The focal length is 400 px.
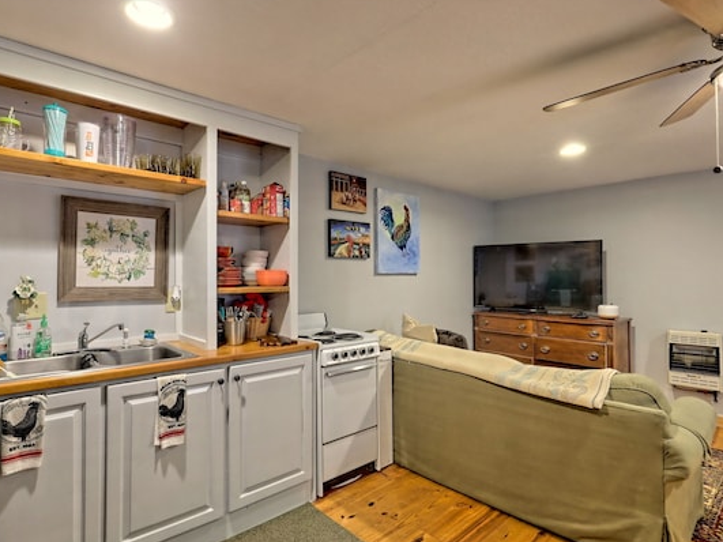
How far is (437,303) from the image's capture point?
4.55 metres

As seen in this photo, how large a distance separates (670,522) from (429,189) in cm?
333

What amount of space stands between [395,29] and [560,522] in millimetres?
2449

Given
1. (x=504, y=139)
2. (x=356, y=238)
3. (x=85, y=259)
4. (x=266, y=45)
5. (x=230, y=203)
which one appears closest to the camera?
(x=266, y=45)

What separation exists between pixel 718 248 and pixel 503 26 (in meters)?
3.70

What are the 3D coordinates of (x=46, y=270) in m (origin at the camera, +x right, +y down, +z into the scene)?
(-1.60, 0.00, 1.91)

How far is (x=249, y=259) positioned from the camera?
2579mm

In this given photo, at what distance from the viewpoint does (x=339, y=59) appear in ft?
5.86

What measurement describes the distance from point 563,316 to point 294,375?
129 inches

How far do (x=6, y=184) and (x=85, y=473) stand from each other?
139 cm

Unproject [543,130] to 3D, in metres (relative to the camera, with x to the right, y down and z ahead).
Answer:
(1.20, -0.93, 2.73)

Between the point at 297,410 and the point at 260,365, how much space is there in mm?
382

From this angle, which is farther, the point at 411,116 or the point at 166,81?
the point at 411,116

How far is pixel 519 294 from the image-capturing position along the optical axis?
15.6 ft

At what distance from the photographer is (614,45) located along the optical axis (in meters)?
1.75

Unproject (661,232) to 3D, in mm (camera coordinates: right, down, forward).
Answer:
(3001, -392, 4246)

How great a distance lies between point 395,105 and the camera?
2.30m

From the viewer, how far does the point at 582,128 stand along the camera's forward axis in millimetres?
2742

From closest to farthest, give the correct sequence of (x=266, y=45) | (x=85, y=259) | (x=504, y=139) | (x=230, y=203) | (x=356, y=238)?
(x=266, y=45) < (x=85, y=259) < (x=230, y=203) < (x=504, y=139) < (x=356, y=238)

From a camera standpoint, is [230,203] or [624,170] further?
[624,170]

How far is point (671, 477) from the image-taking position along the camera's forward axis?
5.86ft

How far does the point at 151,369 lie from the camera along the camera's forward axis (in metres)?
1.72
